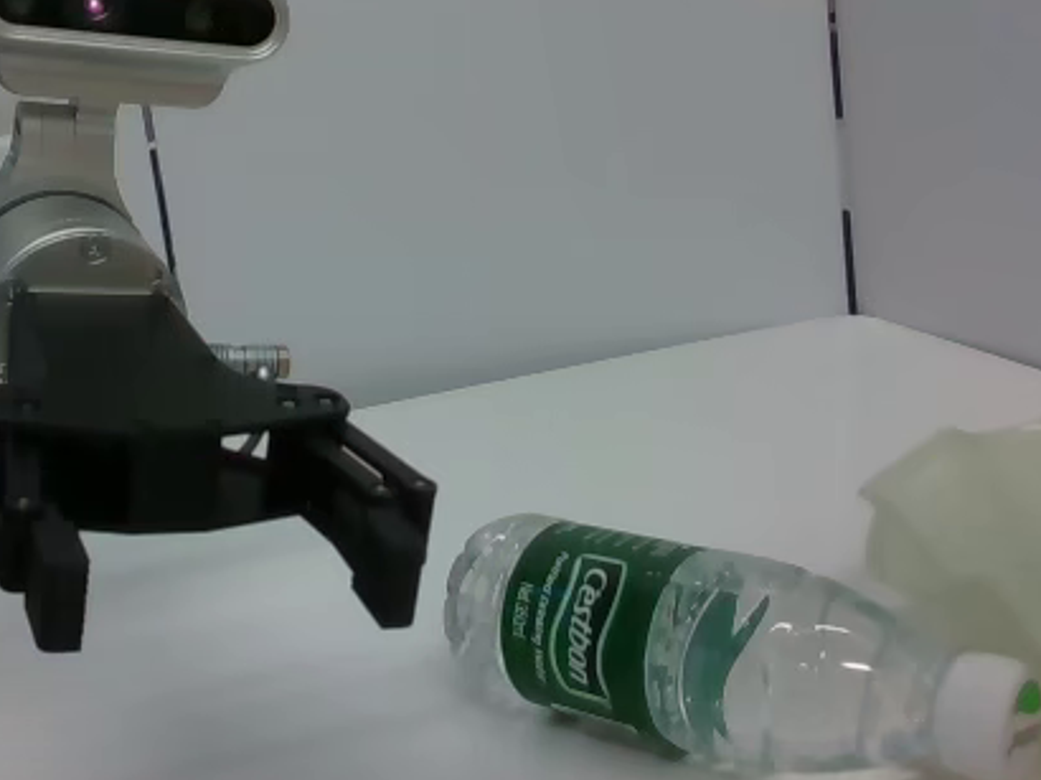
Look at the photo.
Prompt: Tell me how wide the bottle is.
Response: Somewhere near 6.2 cm.

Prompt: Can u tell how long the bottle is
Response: I'd guess 18.4 cm.

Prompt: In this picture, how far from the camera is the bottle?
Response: Roughly 43.8 cm.

